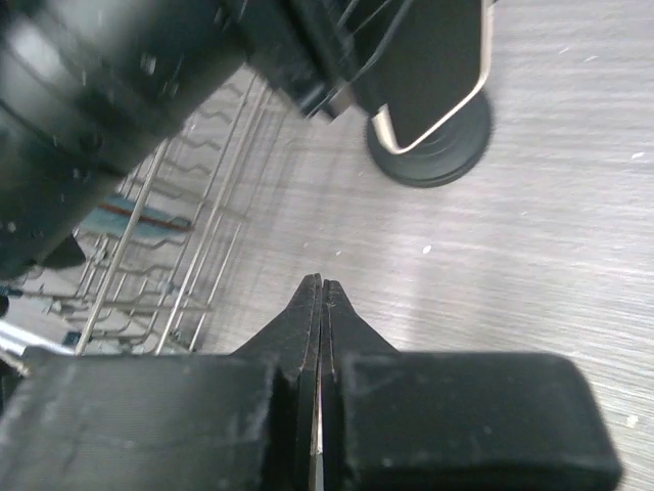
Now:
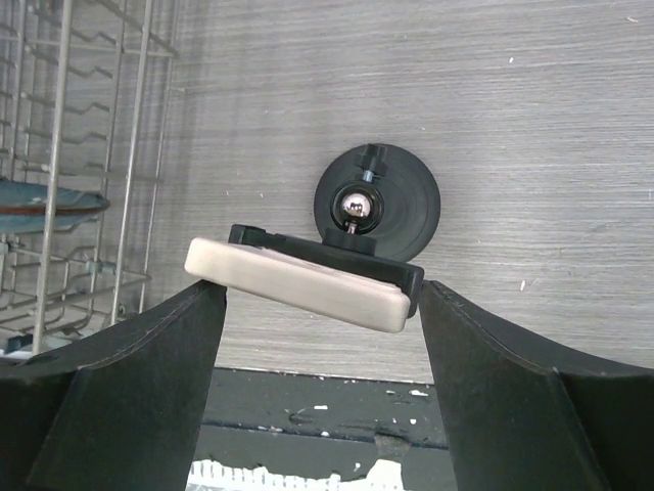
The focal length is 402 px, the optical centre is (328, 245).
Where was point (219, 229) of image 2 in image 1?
[289, 279]
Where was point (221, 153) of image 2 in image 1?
[308, 206]
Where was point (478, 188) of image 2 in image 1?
[579, 290]
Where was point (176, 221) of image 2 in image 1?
[250, 262]
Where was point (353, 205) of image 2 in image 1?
moved
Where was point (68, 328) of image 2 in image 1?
[124, 340]
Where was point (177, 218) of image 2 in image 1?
[252, 259]
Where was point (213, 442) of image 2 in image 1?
out of view
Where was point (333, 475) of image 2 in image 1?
out of view
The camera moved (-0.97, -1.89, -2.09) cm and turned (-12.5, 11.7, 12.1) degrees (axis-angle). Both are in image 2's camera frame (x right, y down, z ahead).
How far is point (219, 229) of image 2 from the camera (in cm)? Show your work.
Match in image 1: (289, 279)
Lens distortion: small
Without the rotation = (289, 279) rotated by (12.5, -11.7, -12.1) degrees = (202, 208)
Disparity in y = 208 − 229 = -21 px
Pixels from centre = 208 − 245 = -37 px
Depth = (focal length × move down − pixels from centre × move ahead) / disparity = (402 × (-1.89) − (-37) × (-2.09)) / (-21) = (-759.78 − 77.33) / (-21) = -837.11 / (-21) = 39.9 cm
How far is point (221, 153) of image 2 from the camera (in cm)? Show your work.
Match in image 1: (308, 206)
Lens distortion: small
Without the rotation = (308, 206) rotated by (12.5, -11.7, -12.1) degrees = (203, 126)
Disparity in y = 126 − 153 = -27 px
Pixels from centre = 126 − 245 = -119 px
Depth = (focal length × move down − pixels from centre × move ahead) / disparity = (402 × (-1.89) − (-119) × (-2.09)) / (-27) = (-759.78 − 248.71) / (-27) = -1008.49 / (-27) = 37.4 cm
